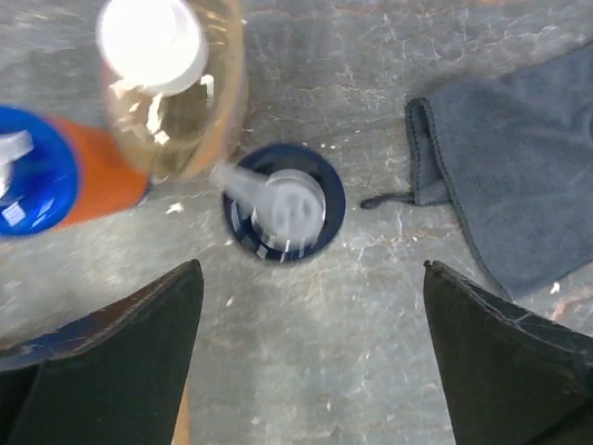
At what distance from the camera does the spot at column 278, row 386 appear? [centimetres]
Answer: 34.4
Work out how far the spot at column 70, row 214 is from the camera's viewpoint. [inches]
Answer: 7.8
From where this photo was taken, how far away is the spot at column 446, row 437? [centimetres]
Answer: 36.1
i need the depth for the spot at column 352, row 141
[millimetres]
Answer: 327
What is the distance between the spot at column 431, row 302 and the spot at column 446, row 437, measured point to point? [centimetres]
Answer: 28.3
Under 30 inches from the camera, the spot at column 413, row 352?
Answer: Yes
